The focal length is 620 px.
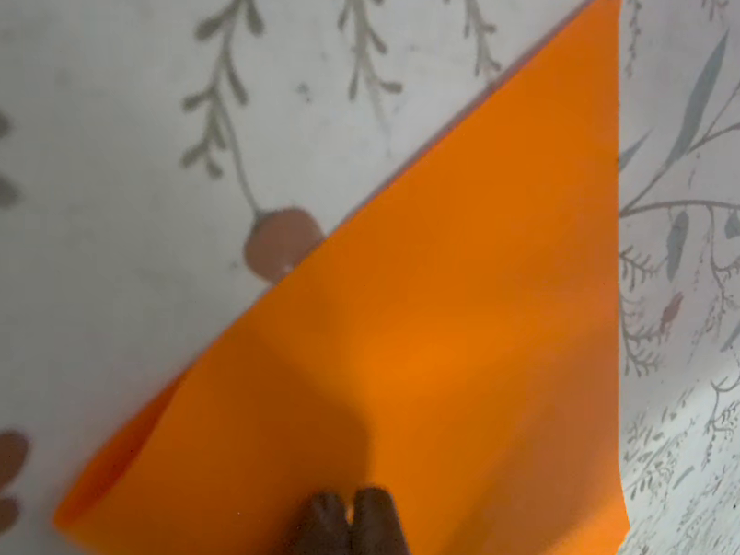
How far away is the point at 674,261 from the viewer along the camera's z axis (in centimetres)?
16.4

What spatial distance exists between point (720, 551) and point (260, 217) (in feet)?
1.84

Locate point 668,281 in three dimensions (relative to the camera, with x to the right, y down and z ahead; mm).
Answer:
(78, 0, 167)

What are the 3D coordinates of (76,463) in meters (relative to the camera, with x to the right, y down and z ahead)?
(-0.030, 0.017, 0.067)

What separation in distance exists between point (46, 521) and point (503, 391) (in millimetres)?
83

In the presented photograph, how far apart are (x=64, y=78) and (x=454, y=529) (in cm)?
11.7

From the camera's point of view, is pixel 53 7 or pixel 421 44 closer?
pixel 53 7

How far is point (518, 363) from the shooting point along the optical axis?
0.12 m

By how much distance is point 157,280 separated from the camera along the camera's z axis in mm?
62

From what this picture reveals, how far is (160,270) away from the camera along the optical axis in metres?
0.06

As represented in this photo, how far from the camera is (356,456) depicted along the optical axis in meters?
0.10

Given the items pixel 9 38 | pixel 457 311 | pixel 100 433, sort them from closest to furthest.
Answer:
pixel 9 38
pixel 100 433
pixel 457 311

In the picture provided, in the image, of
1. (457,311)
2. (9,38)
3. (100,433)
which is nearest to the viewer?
(9,38)

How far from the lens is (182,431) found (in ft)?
0.24

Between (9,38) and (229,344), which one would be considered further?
(229,344)

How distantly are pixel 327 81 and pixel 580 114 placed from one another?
0.177 ft

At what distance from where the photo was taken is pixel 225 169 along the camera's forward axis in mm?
61

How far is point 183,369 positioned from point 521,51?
58 mm

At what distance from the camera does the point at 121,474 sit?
7.1cm

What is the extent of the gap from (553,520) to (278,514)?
11.5 centimetres

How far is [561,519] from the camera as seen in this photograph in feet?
0.61

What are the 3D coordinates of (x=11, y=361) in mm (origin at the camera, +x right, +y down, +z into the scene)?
(-32, 7, 56)

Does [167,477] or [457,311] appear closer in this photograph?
[167,477]
